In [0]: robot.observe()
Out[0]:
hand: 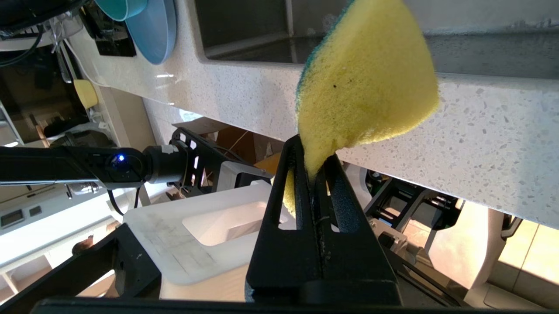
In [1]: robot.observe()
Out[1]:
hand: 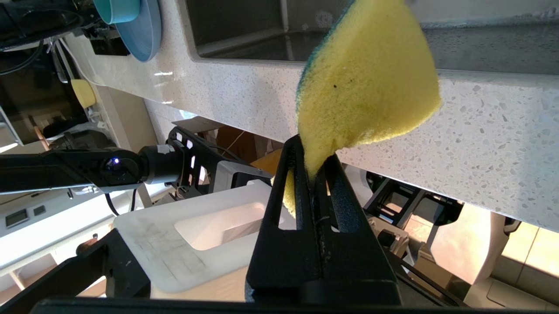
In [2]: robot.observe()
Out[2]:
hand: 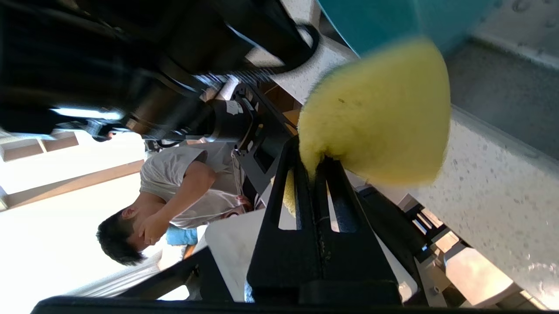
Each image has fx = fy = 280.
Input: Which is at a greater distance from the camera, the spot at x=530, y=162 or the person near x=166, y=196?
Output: the person near x=166, y=196
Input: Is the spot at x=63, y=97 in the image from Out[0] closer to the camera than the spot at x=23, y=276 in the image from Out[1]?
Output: yes
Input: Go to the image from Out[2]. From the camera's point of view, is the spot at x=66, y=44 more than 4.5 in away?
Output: yes
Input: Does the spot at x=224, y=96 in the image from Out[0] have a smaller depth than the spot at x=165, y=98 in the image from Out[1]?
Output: yes
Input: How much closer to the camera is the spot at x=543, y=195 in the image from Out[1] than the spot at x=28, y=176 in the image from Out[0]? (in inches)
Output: 10.4 in
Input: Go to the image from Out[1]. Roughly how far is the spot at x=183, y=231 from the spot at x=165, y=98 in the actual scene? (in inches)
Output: 14.7 in
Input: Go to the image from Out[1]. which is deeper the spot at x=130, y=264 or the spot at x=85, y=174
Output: the spot at x=85, y=174
